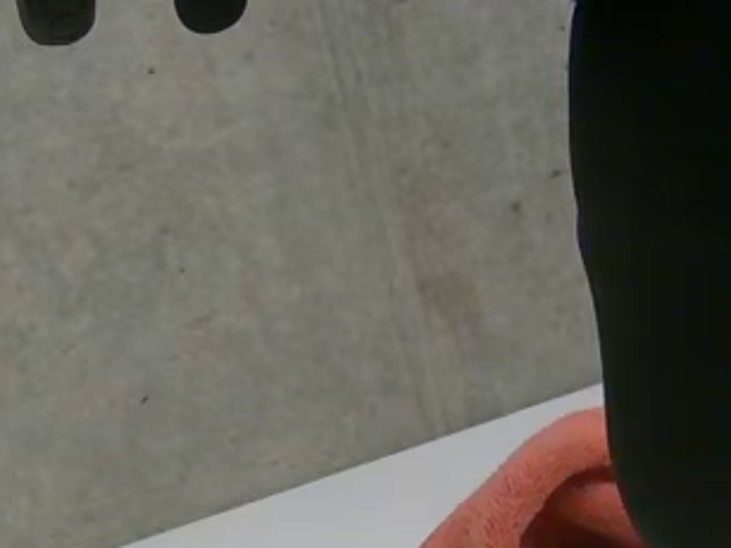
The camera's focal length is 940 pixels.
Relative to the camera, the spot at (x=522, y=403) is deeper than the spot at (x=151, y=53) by 10.2 cm.
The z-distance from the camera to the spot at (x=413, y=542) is 56.2 cm.
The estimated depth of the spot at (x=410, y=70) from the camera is 70.7 cm.
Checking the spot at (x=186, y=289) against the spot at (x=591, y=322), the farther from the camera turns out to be the spot at (x=591, y=322).
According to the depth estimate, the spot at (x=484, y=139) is 72.7 cm from the camera.
